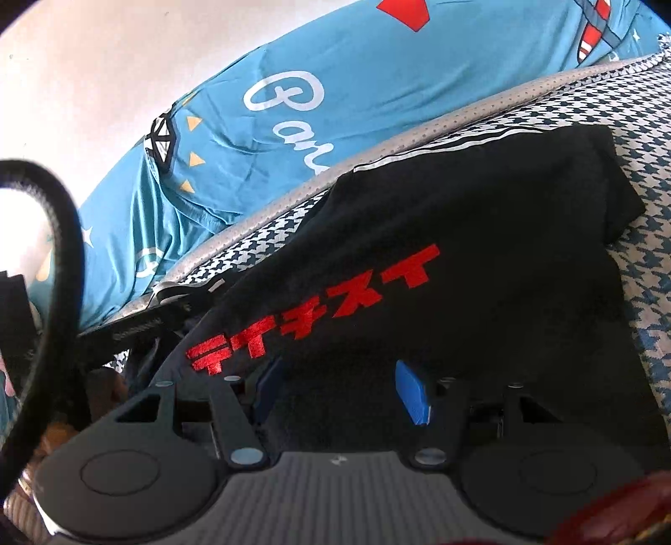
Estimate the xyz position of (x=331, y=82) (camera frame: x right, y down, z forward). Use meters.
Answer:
(-0.006, -0.216, 0.277)

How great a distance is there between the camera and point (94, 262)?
373 mm

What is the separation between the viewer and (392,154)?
297mm

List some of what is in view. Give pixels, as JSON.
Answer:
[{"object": "black cable", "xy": [62, 234]}, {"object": "black T-shirt", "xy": [482, 234]}, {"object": "houndstooth bed cover", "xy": [654, 251]}]

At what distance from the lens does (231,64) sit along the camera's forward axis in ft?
0.924

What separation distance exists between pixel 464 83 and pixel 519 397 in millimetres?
338

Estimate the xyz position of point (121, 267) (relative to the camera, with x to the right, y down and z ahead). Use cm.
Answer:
(-31.5, -3.3, 37.9)

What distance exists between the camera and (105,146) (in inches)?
13.21

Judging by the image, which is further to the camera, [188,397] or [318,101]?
[318,101]

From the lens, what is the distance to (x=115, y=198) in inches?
12.98

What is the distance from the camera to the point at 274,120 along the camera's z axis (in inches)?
11.61

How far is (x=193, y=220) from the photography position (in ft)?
1.152

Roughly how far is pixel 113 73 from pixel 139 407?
0.460 m

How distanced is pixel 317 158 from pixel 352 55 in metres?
0.124

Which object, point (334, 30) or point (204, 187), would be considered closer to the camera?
point (334, 30)

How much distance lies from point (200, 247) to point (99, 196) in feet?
0.602

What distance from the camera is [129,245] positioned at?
0.362 m
